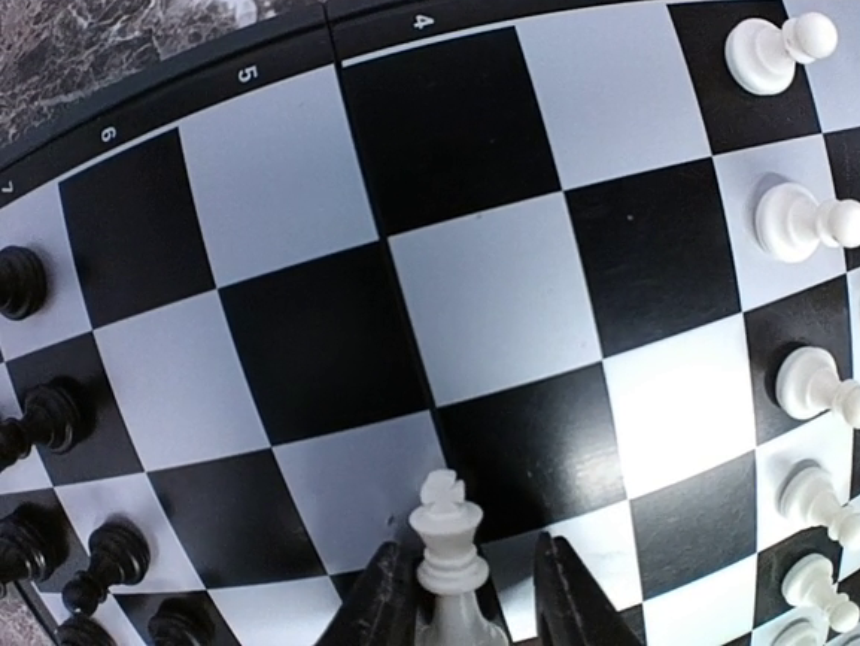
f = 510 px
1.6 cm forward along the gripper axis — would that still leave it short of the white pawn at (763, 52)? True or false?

True.

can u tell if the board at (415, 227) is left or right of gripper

Left.

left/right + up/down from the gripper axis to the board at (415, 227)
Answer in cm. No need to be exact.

1 cm to the left and 6 cm up.

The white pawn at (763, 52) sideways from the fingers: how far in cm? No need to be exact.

5 cm to the right.

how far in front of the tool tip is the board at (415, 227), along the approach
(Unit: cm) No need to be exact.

2 cm.

